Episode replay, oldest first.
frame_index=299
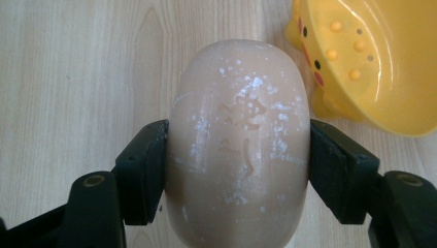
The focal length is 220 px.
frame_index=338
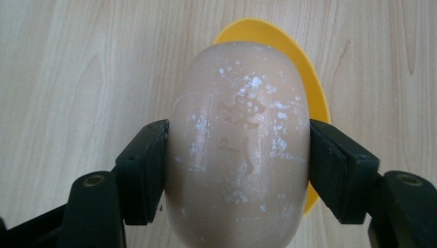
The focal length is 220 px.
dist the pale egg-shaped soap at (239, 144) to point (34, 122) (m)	0.20
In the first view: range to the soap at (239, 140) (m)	0.07
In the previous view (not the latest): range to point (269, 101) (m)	0.08
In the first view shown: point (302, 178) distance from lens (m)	0.08
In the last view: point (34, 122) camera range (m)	0.19
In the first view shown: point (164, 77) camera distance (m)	0.18
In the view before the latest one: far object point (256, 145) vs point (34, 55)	point (34, 55)
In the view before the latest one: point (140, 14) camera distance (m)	0.18
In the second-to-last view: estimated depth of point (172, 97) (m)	0.17
